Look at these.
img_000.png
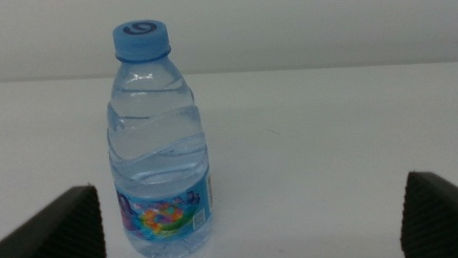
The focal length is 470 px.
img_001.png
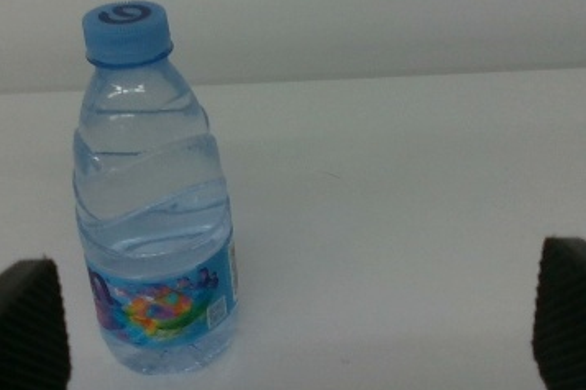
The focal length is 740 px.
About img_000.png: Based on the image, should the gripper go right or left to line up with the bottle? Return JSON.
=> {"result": "left"}
